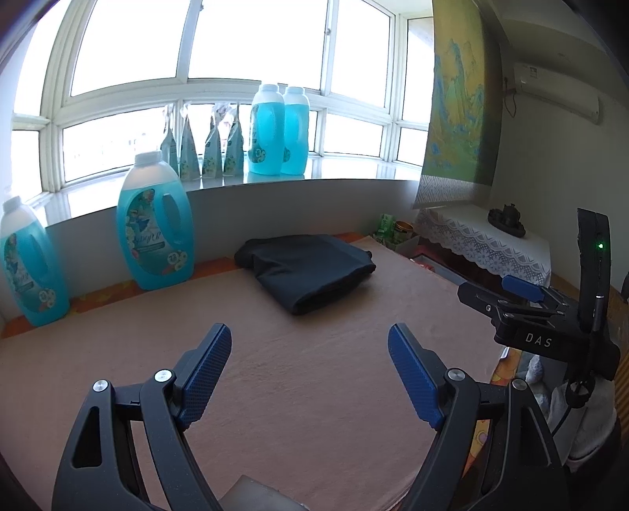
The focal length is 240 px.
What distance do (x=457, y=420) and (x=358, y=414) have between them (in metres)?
0.249

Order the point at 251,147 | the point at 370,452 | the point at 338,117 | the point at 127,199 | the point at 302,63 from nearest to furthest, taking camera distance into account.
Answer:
the point at 370,452 → the point at 127,199 → the point at 251,147 → the point at 302,63 → the point at 338,117

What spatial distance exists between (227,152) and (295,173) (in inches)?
8.48

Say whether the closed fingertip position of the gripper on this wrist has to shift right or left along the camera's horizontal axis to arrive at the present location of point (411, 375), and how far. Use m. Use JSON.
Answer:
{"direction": "right", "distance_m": 0.044}

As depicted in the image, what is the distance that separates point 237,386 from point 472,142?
1643 millimetres

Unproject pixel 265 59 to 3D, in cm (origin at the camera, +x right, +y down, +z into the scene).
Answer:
(-26.0, -115.9, 101.9)

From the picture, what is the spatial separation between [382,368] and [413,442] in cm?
12.9

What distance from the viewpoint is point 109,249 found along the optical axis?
0.401 m

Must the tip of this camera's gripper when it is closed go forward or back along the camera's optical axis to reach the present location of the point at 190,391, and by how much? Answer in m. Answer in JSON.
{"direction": "back", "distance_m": 0.061}

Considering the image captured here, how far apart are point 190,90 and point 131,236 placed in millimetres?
949

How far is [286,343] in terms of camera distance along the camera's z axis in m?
0.360

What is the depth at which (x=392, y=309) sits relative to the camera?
0.455 metres

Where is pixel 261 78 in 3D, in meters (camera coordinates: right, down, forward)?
(-0.280, -1.043, 1.073)

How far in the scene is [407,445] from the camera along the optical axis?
21.1 cm

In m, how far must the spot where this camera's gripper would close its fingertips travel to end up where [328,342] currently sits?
0.258

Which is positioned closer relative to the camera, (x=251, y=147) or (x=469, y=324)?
(x=469, y=324)

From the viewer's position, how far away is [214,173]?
24.22 inches

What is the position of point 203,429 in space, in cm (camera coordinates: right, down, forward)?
(-12.6, 19.7, 21.3)

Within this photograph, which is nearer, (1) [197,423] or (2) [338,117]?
(1) [197,423]

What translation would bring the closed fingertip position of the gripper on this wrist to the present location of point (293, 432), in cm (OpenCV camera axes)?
(-1.9, 16.3, 9.9)

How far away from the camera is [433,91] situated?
713 millimetres

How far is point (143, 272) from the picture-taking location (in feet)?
1.360

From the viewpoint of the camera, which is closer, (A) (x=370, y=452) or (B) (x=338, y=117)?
(A) (x=370, y=452)

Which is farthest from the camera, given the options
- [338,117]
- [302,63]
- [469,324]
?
[338,117]

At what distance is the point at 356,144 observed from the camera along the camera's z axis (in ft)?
5.536

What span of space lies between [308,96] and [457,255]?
1.243 m

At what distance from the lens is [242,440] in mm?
210
